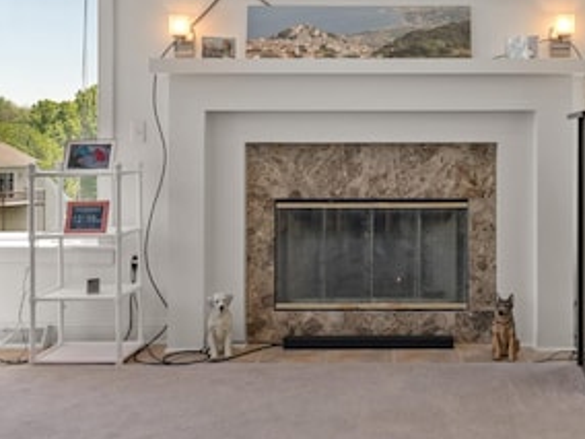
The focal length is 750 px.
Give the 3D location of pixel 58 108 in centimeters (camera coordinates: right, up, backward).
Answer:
(-131, 64, -434)

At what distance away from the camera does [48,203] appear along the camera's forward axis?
4.40 meters

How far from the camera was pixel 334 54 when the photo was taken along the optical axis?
402cm

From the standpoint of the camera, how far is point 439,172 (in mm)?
4117

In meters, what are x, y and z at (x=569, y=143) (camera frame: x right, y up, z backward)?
(1.46, 0.40, -3.84)

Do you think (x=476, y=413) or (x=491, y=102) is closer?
(x=476, y=413)

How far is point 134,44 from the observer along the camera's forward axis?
4.16 metres

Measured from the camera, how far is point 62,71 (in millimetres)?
4317

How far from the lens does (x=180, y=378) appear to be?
12.1 ft

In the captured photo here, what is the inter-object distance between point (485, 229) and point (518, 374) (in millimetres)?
853

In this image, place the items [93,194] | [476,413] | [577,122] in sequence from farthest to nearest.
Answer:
[93,194] → [577,122] → [476,413]

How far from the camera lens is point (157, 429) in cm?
304

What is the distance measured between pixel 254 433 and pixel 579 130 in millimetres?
2047

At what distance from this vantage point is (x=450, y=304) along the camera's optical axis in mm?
4170

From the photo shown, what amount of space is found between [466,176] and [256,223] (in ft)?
3.91

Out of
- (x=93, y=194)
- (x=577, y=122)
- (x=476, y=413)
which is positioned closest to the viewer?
(x=476, y=413)

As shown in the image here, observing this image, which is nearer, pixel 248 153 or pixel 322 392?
pixel 322 392

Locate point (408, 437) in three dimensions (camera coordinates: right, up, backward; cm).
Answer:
(44, -80, -285)

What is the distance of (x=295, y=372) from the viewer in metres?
3.69

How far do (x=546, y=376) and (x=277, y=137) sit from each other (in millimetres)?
1844

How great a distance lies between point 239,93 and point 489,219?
1522mm

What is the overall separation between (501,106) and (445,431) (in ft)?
5.82

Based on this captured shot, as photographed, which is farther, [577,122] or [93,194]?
[93,194]
